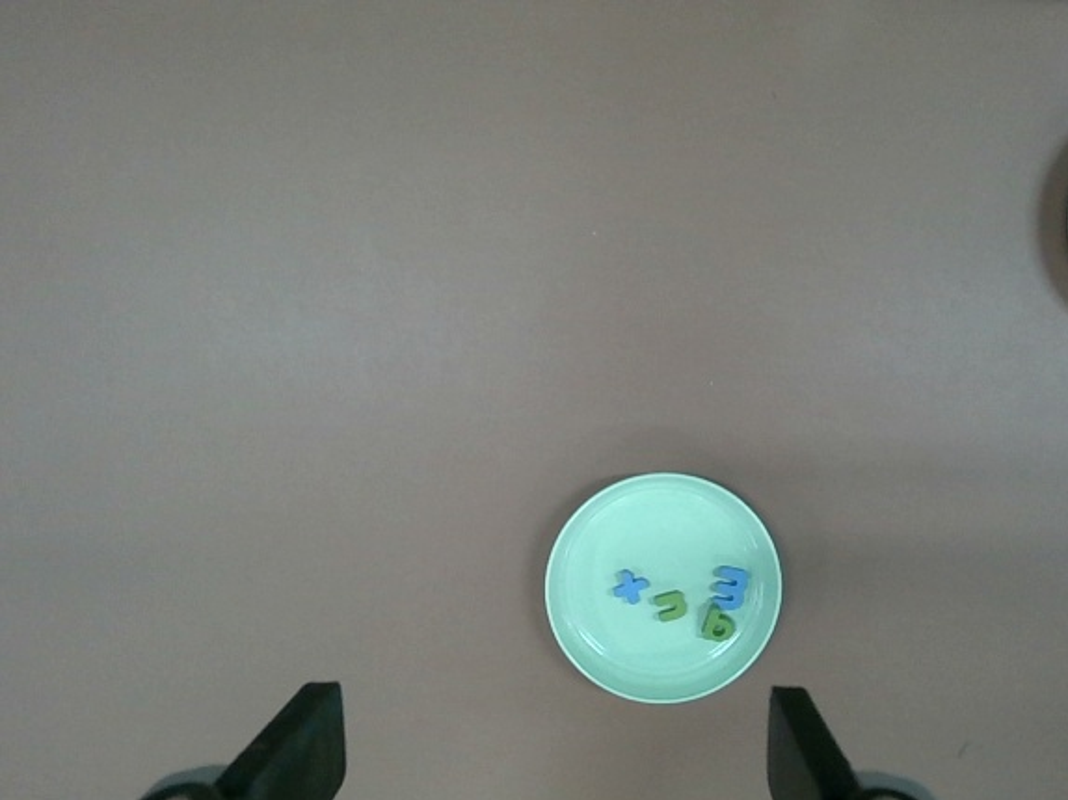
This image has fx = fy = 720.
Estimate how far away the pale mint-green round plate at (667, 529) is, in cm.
61.2
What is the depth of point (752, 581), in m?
0.628
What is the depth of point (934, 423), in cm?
62.8
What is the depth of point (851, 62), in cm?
59.6
